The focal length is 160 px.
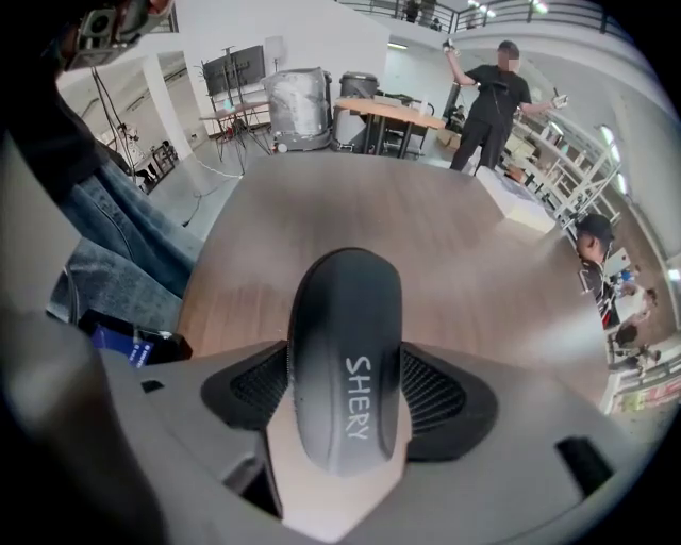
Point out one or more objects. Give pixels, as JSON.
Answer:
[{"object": "dark grey oblong case", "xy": [344, 361]}]

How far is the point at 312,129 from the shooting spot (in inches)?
63.88

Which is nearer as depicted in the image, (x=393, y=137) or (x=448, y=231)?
(x=448, y=231)

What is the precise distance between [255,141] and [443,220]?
319.2 centimetres

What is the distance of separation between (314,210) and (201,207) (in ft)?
6.139

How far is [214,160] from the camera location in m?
1.741

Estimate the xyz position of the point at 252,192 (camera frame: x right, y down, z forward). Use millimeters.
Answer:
(-169, -137, 260)

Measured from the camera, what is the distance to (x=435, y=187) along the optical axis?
30.2 centimetres

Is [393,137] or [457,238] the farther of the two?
[393,137]

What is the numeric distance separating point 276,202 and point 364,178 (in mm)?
176

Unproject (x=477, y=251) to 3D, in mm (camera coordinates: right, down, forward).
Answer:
(230, -24, 227)

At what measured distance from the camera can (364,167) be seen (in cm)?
31.4

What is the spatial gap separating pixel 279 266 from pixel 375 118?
6.217 feet

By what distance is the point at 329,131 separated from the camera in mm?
1833

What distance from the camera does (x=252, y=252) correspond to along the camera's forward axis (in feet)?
0.656

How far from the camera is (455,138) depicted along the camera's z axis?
8.167 ft

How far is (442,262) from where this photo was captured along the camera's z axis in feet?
0.704

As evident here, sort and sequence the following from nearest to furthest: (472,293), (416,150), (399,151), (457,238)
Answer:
(472,293)
(457,238)
(399,151)
(416,150)
